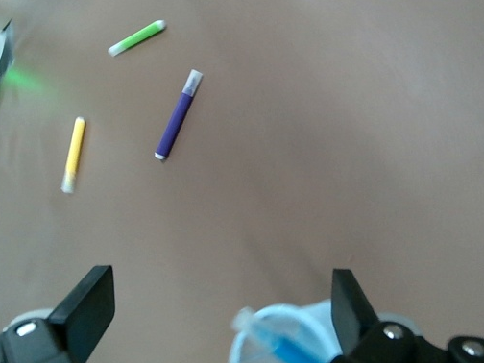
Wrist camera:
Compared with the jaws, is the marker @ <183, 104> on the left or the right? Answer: left
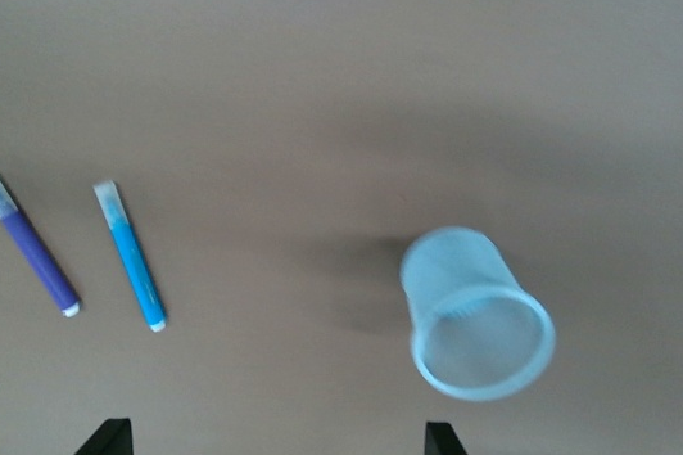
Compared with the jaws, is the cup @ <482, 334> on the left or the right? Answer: right
